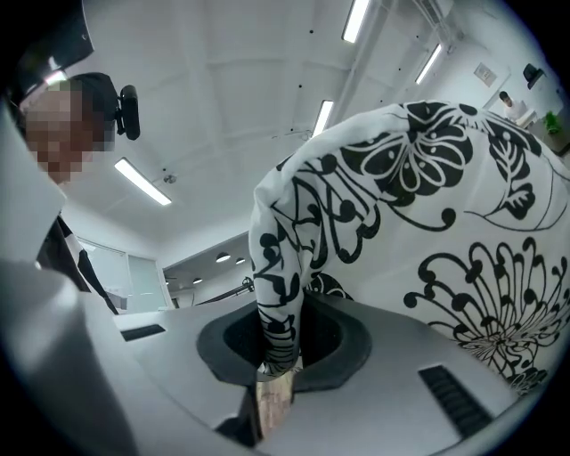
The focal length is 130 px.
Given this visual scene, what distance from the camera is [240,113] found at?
226.6 cm

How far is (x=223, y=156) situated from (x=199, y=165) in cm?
63.9

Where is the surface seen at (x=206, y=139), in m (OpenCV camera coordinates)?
(-1.756, -1.971, 2.446)

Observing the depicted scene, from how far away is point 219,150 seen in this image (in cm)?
283.6

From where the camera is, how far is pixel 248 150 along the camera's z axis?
322.0 centimetres

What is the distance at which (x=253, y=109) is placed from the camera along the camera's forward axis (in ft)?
7.554

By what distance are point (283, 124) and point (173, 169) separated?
297.5cm

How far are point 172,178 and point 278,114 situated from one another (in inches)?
103.87

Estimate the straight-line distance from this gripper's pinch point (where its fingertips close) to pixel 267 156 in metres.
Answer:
4.159

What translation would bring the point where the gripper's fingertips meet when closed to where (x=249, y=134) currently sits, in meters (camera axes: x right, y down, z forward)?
(-0.827, -2.299, 2.699)

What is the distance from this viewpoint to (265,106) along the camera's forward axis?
7.606 ft

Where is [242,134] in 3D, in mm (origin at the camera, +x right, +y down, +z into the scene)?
(-989, -2210, 2737)

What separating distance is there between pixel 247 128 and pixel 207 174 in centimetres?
160.1

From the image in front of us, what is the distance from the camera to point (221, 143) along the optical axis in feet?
8.908

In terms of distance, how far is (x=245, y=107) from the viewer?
218.1 centimetres

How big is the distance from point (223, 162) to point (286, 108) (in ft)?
6.826

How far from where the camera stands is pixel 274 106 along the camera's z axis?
2376mm

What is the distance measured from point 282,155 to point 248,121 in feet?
5.042

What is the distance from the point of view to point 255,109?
2.313 metres

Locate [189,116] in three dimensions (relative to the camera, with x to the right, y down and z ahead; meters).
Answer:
(-1.858, -2.168, 1.838)

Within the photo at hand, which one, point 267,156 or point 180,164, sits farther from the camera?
point 267,156
